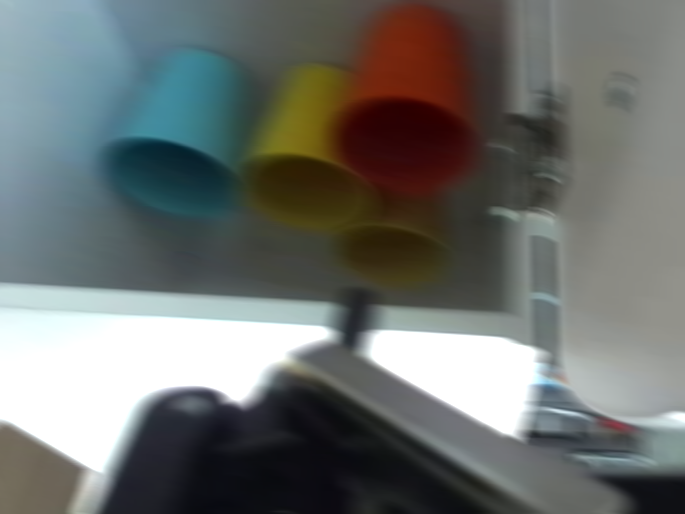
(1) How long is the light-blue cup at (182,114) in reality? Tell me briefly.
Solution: Somewhere around 103mm.
